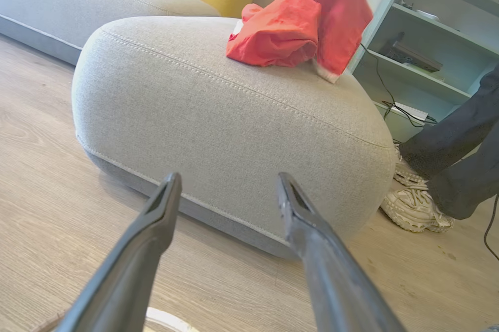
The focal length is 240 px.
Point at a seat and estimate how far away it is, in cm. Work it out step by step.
Pixel: (228, 118)
Edges: (80, 54), (381, 199)
Apparent span = √((381 − 80)² + (199 − 54)²) = 334 px
True span ≈ 54.2 cm
Distance = focal length × true span ÷ apparent span = 240 × 54.2 ÷ 334 = 38.9 cm
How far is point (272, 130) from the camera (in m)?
0.352
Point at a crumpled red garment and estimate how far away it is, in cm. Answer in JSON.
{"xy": [275, 35], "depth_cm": 34.2}
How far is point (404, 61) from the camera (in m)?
1.329
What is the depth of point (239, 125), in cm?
35.9
